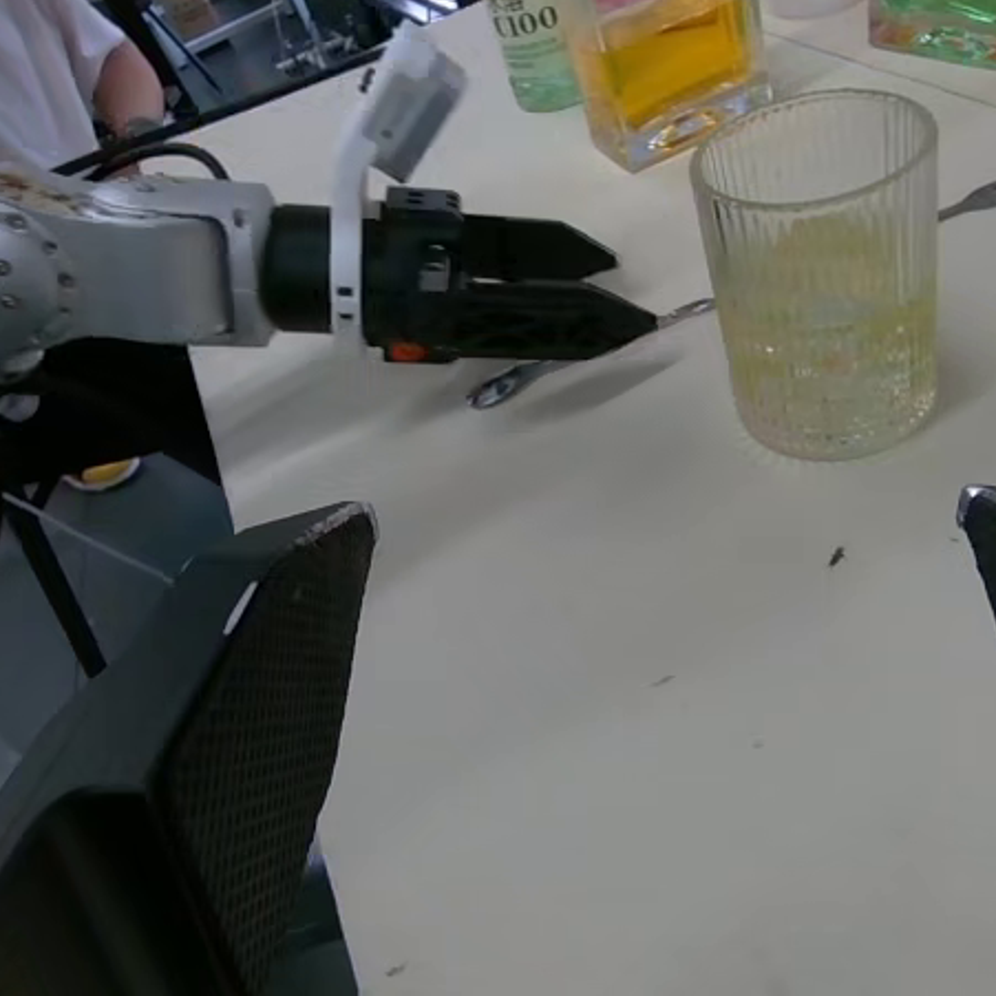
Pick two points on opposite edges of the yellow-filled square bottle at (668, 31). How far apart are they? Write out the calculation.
Actual size: about 9.7 cm
Endpoints: (570, 58), (756, 8)
Size in the image = sqrt((756 - 570)^2 + (58 - 8)^2) = 193 px
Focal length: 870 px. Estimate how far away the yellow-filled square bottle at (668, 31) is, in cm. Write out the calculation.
Depth = focal length * actual size / size in the image = 870 * 9.7 / 193 = 43.7 cm
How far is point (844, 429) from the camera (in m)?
0.274
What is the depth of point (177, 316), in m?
0.306
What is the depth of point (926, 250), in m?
0.246
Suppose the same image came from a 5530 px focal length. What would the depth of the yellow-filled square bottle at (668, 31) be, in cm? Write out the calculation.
Depth = focal length * actual size / size in the image = 5530 * 9.7 / 193 = 277.9 cm
